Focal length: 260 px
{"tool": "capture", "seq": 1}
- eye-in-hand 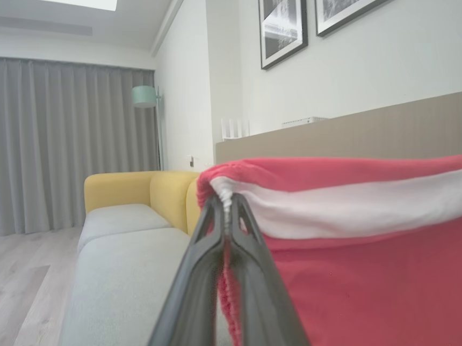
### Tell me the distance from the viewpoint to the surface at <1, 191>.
2.91 meters

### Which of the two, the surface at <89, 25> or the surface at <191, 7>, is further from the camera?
the surface at <89, 25>

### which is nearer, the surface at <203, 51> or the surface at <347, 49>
the surface at <347, 49>

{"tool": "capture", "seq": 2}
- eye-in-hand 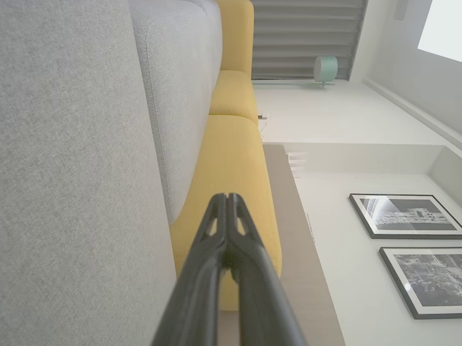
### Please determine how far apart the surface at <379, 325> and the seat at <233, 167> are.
1.01 meters

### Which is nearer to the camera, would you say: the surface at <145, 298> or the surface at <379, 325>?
the surface at <145, 298>

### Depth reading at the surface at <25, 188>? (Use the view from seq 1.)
3.00 meters

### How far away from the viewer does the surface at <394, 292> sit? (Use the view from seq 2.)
1.34 meters

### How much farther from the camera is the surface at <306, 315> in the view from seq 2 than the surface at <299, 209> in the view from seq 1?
0.81 meters

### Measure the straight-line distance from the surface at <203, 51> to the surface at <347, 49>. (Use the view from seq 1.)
1.18 meters

